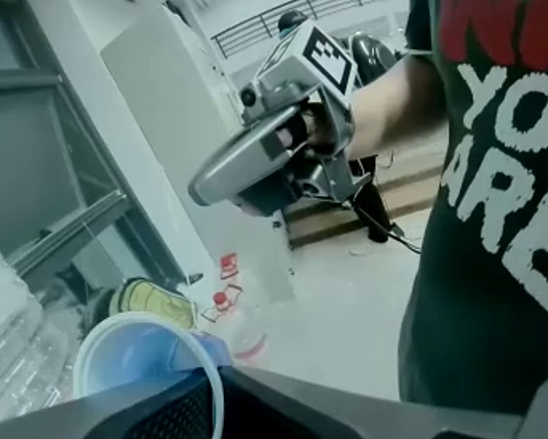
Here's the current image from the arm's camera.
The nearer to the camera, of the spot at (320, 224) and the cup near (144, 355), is the cup near (144, 355).
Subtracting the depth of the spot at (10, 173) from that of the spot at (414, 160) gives 1.6m.
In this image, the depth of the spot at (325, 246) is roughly 2.0m.
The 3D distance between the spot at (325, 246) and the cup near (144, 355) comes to 1.9m.
